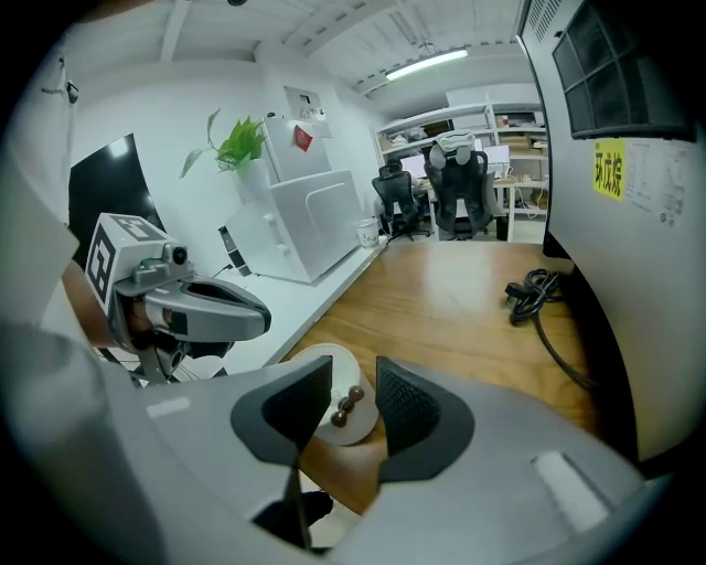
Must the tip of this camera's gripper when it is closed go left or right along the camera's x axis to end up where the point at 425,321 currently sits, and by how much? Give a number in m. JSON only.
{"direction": "right", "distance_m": 0.128}

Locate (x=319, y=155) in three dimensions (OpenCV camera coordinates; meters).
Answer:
(-0.243, -0.897, 1.033)

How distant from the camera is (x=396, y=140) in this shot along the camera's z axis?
2.416m

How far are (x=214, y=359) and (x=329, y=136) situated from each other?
2193 mm

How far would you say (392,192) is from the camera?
78.20 inches

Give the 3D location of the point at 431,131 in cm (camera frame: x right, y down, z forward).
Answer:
(187.2, -349.5, 297.3)

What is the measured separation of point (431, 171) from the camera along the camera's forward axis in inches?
46.79

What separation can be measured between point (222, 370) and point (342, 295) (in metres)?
0.310

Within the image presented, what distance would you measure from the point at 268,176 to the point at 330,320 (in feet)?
1.280

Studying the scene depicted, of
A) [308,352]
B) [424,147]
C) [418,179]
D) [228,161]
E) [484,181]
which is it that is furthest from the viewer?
[424,147]

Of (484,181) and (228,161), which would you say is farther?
(484,181)

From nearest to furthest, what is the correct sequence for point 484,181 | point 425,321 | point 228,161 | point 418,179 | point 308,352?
1. point 308,352
2. point 425,321
3. point 228,161
4. point 484,181
5. point 418,179

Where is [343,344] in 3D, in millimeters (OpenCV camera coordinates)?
(-16, 113, 275)

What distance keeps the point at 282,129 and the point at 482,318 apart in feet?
4.173

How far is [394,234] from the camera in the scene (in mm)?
2475

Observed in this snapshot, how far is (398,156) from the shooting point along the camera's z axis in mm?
2682

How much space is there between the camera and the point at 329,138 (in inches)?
62.38

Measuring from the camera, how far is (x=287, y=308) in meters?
0.378

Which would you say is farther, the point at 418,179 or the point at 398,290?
the point at 418,179

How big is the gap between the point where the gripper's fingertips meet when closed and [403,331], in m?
0.182

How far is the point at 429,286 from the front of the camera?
1.093 feet

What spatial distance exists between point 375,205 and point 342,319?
103.30 inches

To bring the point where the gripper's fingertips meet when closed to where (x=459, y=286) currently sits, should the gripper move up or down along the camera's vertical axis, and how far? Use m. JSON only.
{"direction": "up", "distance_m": 0.038}

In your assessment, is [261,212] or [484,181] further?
[484,181]

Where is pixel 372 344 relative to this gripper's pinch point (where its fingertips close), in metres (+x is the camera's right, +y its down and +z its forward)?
(0.038, 0.054, 0.152)

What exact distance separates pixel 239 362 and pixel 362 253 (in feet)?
1.399

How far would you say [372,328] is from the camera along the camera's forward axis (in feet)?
0.943
